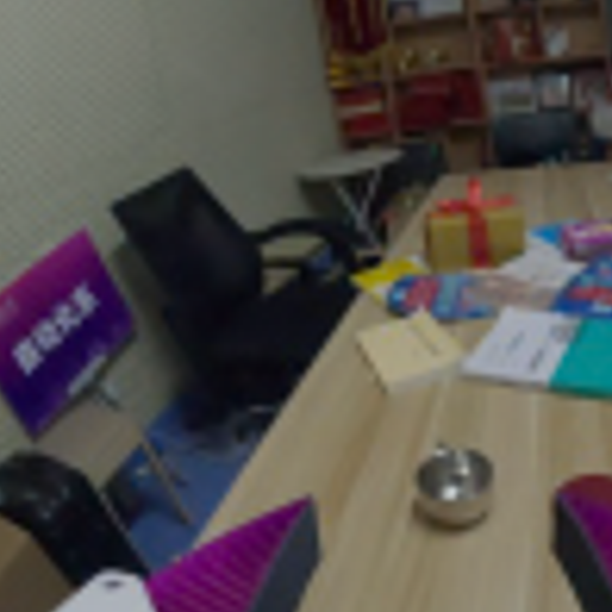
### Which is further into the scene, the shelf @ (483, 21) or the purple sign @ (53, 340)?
the shelf

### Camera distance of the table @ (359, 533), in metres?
0.549 metres

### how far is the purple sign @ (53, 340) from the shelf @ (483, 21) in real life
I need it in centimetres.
287.1 centimetres

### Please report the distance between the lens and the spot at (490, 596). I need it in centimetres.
43.0 centimetres

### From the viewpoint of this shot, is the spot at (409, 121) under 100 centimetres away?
nope

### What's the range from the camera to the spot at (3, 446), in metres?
1.370 metres

